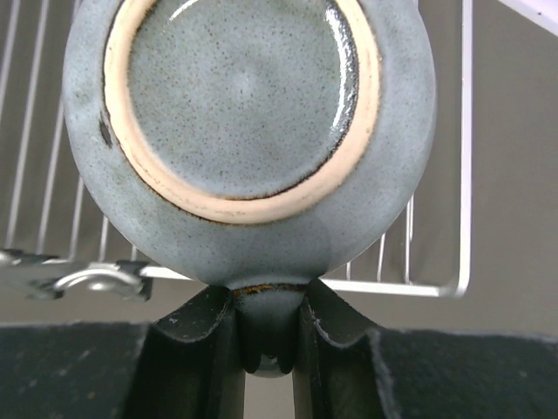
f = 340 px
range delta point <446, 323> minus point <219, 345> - 24.8 centimeters
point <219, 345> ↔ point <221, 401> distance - 1.1 centimeters
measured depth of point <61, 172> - 29.8 centimeters
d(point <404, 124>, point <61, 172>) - 30.9 centimeters
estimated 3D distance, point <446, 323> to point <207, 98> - 31.2 centimeters
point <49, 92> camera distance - 29.6 centimeters
